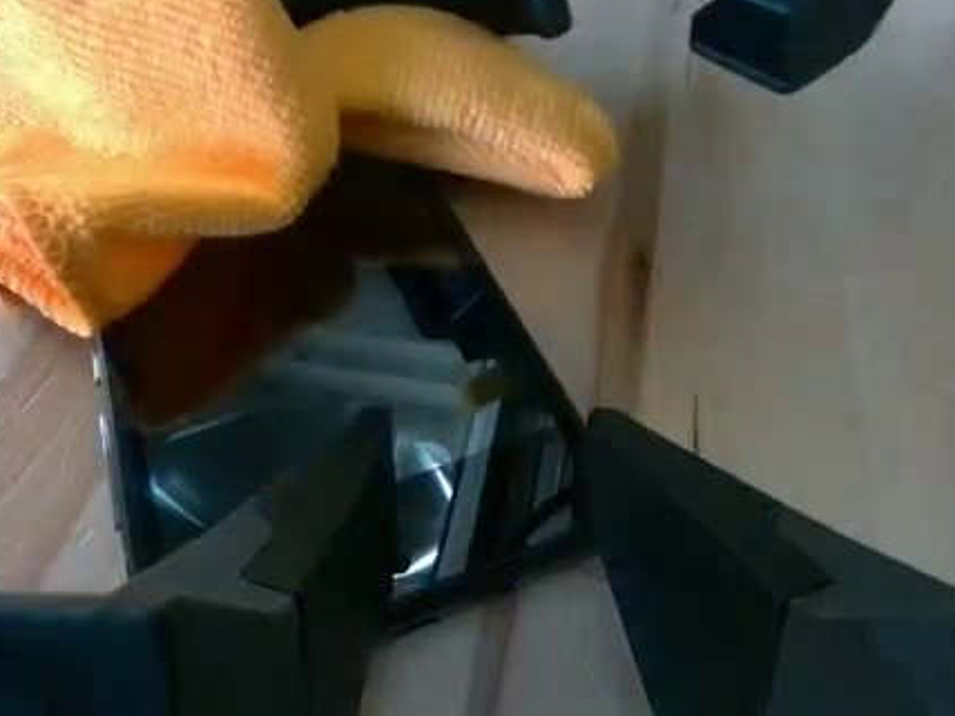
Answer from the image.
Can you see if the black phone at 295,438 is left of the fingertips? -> yes
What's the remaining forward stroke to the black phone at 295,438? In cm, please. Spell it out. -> one centimetre
